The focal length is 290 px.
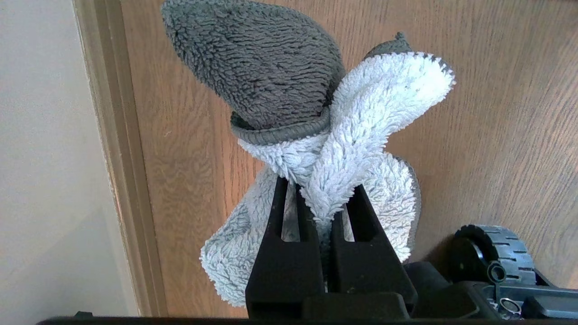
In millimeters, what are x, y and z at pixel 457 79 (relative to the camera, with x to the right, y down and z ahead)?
(251, -132, 435)

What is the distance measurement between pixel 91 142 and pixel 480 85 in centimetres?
55.6

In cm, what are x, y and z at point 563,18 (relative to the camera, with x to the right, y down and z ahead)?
(37.3, -20.3, 39.9)

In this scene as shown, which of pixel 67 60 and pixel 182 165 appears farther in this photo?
pixel 182 165

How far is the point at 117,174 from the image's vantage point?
0.431 m

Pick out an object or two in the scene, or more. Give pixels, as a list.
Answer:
- cloth (361,117)

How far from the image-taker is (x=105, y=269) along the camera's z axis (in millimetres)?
442

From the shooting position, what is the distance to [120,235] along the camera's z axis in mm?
467

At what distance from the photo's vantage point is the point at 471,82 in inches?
17.23

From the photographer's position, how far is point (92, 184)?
392 mm

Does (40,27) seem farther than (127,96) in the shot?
No

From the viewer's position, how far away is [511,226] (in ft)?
1.773

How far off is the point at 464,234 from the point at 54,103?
2.029 ft

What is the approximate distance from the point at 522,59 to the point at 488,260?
0.982 ft

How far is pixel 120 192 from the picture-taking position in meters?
0.442

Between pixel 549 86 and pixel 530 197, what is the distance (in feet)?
0.630

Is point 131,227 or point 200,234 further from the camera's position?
point 200,234

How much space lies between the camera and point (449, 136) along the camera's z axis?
18.64 inches
